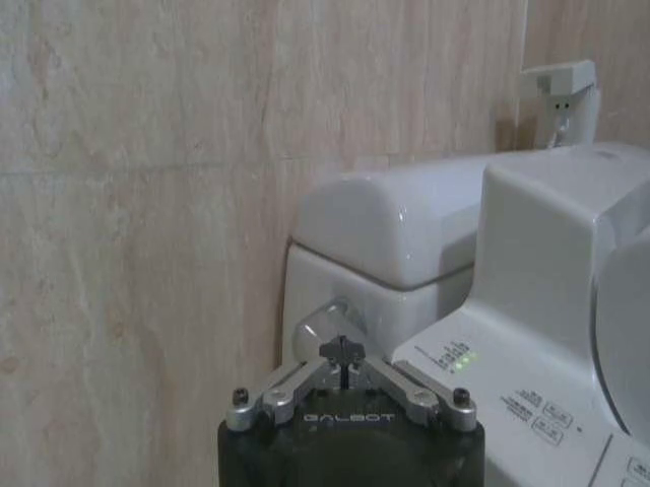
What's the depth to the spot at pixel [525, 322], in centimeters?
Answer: Looks like 20.1 centimeters.
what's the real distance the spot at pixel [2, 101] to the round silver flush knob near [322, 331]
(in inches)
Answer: It comes to 9.6 inches.
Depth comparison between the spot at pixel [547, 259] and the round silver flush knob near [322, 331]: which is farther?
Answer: The round silver flush knob near [322, 331] is further.
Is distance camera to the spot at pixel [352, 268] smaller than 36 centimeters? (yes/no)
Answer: yes
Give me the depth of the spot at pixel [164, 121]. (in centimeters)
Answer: Estimated at 28.3 centimeters.
